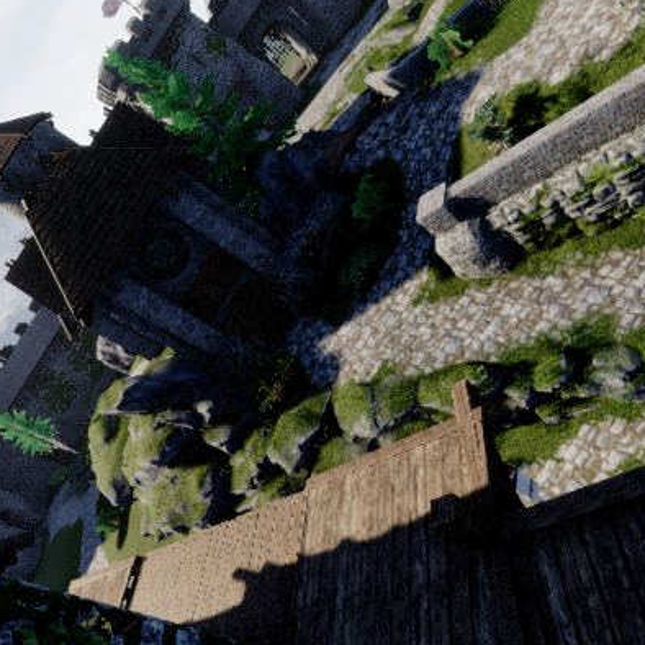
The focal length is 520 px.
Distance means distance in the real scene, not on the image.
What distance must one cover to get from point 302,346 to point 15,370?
46401mm

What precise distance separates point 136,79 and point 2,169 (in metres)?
10.9

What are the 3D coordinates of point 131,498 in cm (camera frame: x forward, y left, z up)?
(2462, 913, -843)

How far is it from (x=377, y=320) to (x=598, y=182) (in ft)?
26.0

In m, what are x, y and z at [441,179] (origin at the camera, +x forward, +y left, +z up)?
(17.65, -3.93, 4.75)

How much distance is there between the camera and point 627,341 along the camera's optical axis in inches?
497

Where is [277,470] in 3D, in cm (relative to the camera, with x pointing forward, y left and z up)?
(1875, 165, -537)

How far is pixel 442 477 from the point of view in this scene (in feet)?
25.9

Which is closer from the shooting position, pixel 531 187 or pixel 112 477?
pixel 531 187

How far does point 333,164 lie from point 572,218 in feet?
40.3

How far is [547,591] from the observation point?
5.96 m

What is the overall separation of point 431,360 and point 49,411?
2120 inches

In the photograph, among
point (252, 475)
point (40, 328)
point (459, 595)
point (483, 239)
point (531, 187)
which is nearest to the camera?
point (459, 595)

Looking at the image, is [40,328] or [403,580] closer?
[403,580]

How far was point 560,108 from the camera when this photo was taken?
44.7 feet

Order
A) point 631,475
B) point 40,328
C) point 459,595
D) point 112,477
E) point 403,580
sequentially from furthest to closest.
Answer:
point 40,328 → point 112,477 → point 403,580 → point 459,595 → point 631,475

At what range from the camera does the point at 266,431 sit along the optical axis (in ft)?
63.2

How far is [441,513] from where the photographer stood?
6.33 m

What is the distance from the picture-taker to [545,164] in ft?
44.5

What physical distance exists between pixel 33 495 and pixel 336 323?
4974 centimetres

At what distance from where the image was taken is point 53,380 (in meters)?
56.6

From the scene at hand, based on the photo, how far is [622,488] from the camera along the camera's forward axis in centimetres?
583
